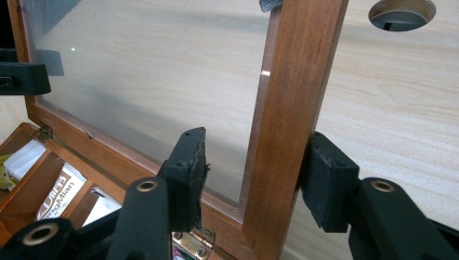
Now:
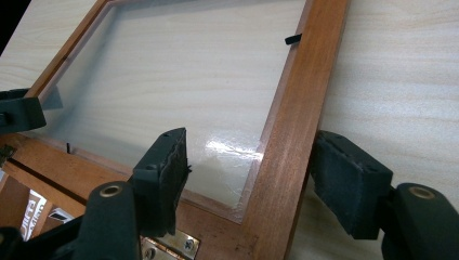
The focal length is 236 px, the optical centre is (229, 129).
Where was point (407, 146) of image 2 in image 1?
hidden
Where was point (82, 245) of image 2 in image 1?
on the gripper
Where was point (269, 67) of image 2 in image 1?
hidden
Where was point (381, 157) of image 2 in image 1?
hidden
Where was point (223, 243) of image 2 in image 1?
[229, 236]
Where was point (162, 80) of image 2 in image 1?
[190, 104]
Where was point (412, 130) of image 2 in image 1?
hidden
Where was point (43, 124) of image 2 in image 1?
moved
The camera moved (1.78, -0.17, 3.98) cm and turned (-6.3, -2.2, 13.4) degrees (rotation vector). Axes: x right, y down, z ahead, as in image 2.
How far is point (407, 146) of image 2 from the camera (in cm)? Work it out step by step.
In image 1: hidden, so can't triangulate
Depth ~ 11.0 cm
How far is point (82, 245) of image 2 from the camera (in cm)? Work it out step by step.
In image 1: it moves with the camera, so can't triangulate
Depth ~ 4.7 cm
